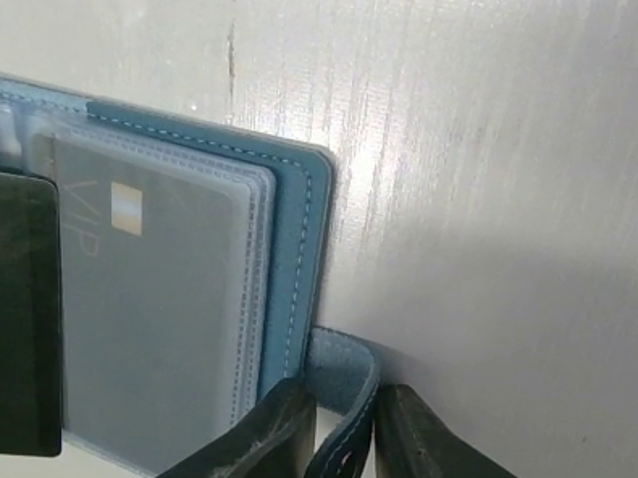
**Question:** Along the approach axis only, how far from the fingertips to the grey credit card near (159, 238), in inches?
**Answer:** 0.9 in or so.

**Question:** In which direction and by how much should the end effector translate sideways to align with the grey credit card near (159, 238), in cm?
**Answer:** Roughly 4.1 cm left for the grey credit card near (159, 238).

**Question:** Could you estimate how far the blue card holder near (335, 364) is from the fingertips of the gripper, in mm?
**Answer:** About 8 mm from the blue card holder near (335, 364).

